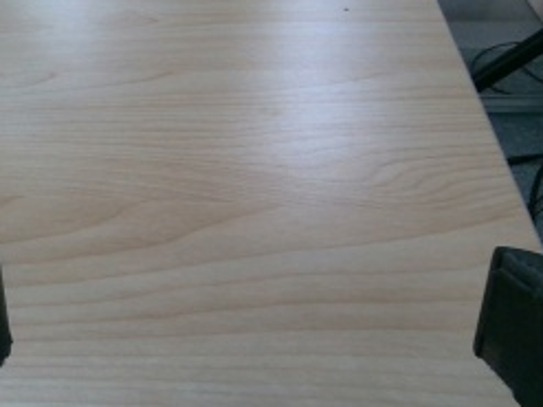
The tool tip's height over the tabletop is 4 centimeters.
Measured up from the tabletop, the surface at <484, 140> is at 0 centimeters.
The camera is 13 centimeters above the tabletop.
